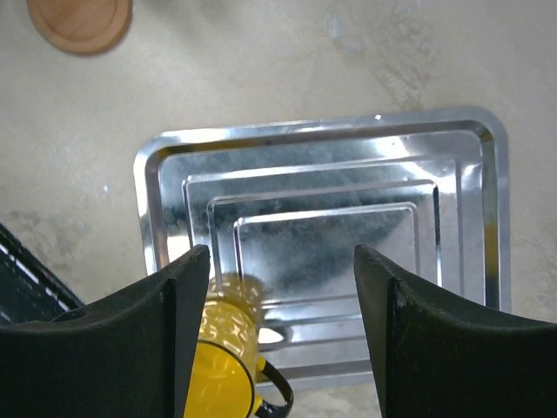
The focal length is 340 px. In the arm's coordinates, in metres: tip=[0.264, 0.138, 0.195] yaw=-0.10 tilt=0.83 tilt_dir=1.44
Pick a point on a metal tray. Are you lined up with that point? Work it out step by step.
Metal tray: pixel (281, 198)
Going straight down, the gripper lands at: (276, 218)
Error right in the picture ≈ 0.004 m
Error up in the picture ≈ 0.020 m
Picture right, in the arm's axes = (cos(yaw), sin(yaw)) = (cos(-0.10), sin(-0.10)) = (0.995, -0.100)
Picture up, in the arm's axes = (-sin(yaw), cos(yaw)) = (0.100, 0.995)
Move = error right · picture right + error up · picture up = 0.004 · (0.995, -0.100) + 0.020 · (0.100, 0.995) = (0.006, 0.019) m
New position = tip + move = (0.264, 0.138) + (0.006, 0.019) = (0.270, 0.157) m
Distance to move = √(0.006² + 0.019²) = 0.01992 m
Lined up (within 0.02 m)? 0.01992 < 0.02, so yes
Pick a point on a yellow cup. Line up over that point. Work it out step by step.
Yellow cup: pixel (229, 361)
Going straight down, the gripper lands at: (276, 218)
Error right in the picture ≈ -0.037 m
Error up in the picture ≈ -0.101 m
Picture right, in the arm's axes = (cos(yaw), sin(yaw)) = (cos(-0.10), sin(-0.10)) = (0.995, -0.100)
Picture up, in the arm's axes = (-sin(yaw), cos(yaw)) = (0.100, 0.995)
Move = error right · picture right + error up · picture up = -0.037 · (0.995, -0.100) + (-0.101) · (0.100, 0.995) = (-0.047, -0.097) m
New position = tip + move = (0.264, 0.138) + (-0.047, -0.097) = (0.217, 0.041) m
Distance to move = √((-0.047)² + (-0.097)²) = 0.108 m
Lined up already (within 0.02 m)? 0.108 ≥ 0.02, so no
